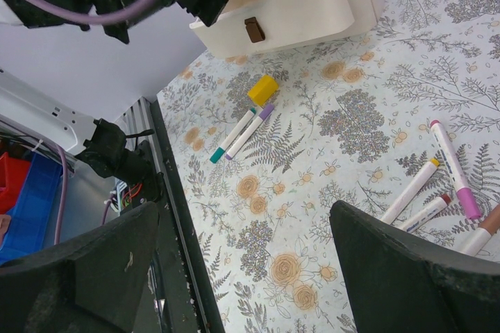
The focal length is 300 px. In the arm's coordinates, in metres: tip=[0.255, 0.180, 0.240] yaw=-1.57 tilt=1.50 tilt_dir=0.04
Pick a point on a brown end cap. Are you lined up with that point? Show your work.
Brown end cap: pixel (499, 214)
Spot straight below the gripper: (366, 296)
Gap right in the picture ≈ 0.137 m
Gap up in the picture ≈ 0.054 m
Picture right, in the arm's axes = (cos(yaw), sin(yaw)) = (cos(-1.57), sin(-1.57)) = (0.001, -1.000)
Picture up, in the arm's axes = (-sin(yaw), cos(yaw)) = (1.000, 0.001)
Move = gap right · picture right + gap up · picture up = 0.137 · (0.001, -1.000) + 0.054 · (1.000, 0.001) = (0.054, -0.137) m
New position = tip + move = (0.255, 0.180) + (0.054, -0.137) = (0.309, 0.043) m
Distance to move = √(0.054² + (-0.137)²) = 0.147 m
Lined up (within 0.02 m)? 0.147 ≥ 0.02, so no
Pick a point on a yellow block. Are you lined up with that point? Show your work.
Yellow block: pixel (264, 88)
Spot straight below the gripper: (366, 296)
Gap right in the picture ≈ -0.090 m
Gap up in the picture ≈ 0.355 m
Picture right, in the arm's axes = (cos(yaw), sin(yaw)) = (cos(-1.57), sin(-1.57)) = (0.001, -1.000)
Picture up, in the arm's axes = (-sin(yaw), cos(yaw)) = (1.000, 0.001)
Move = gap right · picture right + gap up · picture up = -0.090 · (0.001, -1.000) + 0.355 · (1.000, 0.001) = (0.355, 0.090) m
New position = tip + move = (0.255, 0.180) + (0.355, 0.090) = (0.610, 0.270) m
Distance to move = √(0.355² + 0.090²) = 0.366 m
Lined up (within 0.02 m)? 0.366 ≥ 0.02, so no
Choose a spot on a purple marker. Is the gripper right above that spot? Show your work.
Purple marker: pixel (266, 112)
Spot straight below the gripper: (366, 296)
Gap right in the picture ≈ -0.098 m
Gap up in the picture ≈ 0.315 m
Picture right, in the arm's axes = (cos(yaw), sin(yaw)) = (cos(-1.57), sin(-1.57)) = (0.001, -1.000)
Picture up, in the arm's axes = (-sin(yaw), cos(yaw)) = (1.000, 0.001)
Move = gap right · picture right + gap up · picture up = -0.098 · (0.001, -1.000) + 0.315 · (1.000, 0.001) = (0.315, 0.098) m
New position = tip + move = (0.255, 0.180) + (0.315, 0.098) = (0.570, 0.278) m
Distance to move = √(0.315² + 0.098²) = 0.330 m
Lined up (within 0.02 m)? 0.330 ≥ 0.02, so no
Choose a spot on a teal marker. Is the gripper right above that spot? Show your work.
Teal marker: pixel (215, 157)
Spot straight below the gripper: (366, 296)
Gap right in the picture ≈ -0.205 m
Gap up in the picture ≈ 0.260 m
Picture right, in the arm's axes = (cos(yaw), sin(yaw)) = (cos(-1.57), sin(-1.57)) = (0.001, -1.000)
Picture up, in the arm's axes = (-sin(yaw), cos(yaw)) = (1.000, 0.001)
Move = gap right · picture right + gap up · picture up = -0.205 · (0.001, -1.000) + 0.260 · (1.000, 0.001) = (0.260, 0.205) m
New position = tip + move = (0.255, 0.180) + (0.260, 0.205) = (0.515, 0.385) m
Distance to move = √(0.260² + 0.205²) = 0.331 m
Lined up (within 0.02 m)? 0.331 ≥ 0.02, so no
